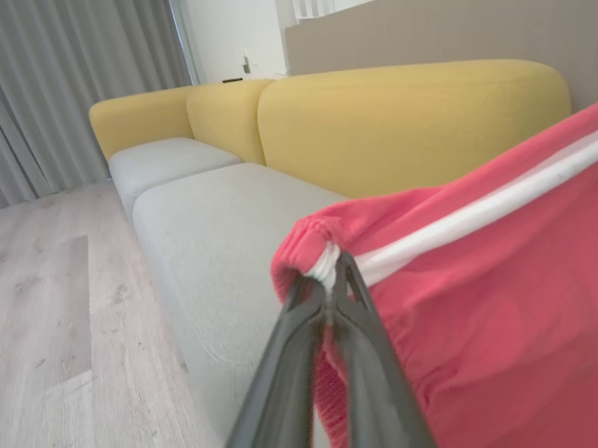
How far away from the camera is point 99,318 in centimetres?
118.3

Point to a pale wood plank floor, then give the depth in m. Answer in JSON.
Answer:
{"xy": [4, 313], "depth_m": 1.317}

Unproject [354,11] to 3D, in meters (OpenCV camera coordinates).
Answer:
(0.203, -0.771, 1.167)

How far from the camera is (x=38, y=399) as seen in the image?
90.0 cm

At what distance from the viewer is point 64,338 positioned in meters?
1.119

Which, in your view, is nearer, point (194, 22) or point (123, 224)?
point (123, 224)

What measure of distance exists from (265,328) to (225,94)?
4.911 ft

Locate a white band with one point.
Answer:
(497, 207)

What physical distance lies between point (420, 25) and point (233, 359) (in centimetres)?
105.8

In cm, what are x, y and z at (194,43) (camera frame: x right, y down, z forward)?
(-84.2, -146.6, 271.7)

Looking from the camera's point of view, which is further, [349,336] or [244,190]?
[244,190]

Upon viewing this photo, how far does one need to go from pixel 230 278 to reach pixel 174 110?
6.836 feet

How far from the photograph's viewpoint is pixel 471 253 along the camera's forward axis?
142 millimetres

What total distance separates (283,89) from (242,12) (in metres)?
0.921

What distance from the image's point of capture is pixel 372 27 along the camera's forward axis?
1131 mm

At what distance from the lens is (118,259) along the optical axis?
1564 millimetres

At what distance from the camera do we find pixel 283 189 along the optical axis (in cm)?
106.7

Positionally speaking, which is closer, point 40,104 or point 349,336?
point 349,336

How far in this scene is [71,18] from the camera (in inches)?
102.41
